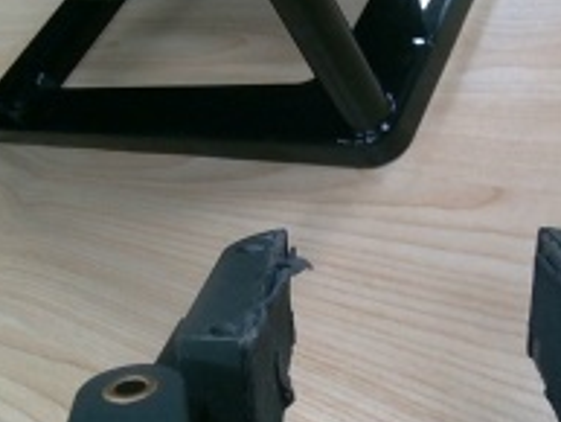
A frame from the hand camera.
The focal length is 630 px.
Between the surface at [68, 123] and the surface at [4, 39], the nearer to the camera turns out to be the surface at [68, 123].
Of the two, the surface at [420, 283] and the surface at [315, 234], the farther is the surface at [315, 234].
Between the surface at [483, 382] and the surface at [149, 222], the object deeper in the scene is the surface at [149, 222].
The surface at [510, 10] is at a depth of 23 cm.
